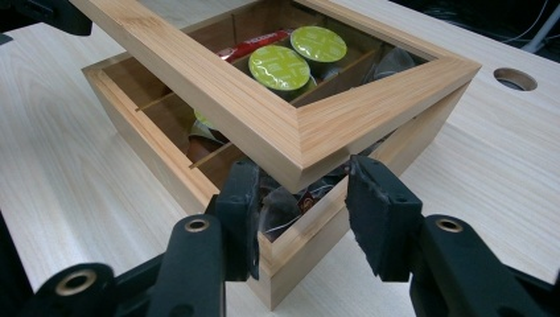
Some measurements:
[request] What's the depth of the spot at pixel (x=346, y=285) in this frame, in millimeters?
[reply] about 201 millimeters
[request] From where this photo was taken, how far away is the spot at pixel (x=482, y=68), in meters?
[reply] about 0.381 meters
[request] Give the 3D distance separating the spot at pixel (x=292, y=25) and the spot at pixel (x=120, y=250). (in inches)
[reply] about 11.2 inches
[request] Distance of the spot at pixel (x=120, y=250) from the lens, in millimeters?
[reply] about 213 millimeters
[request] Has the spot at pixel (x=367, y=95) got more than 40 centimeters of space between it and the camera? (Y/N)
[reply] N
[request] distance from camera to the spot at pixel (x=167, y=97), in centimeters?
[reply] about 21.4 centimeters
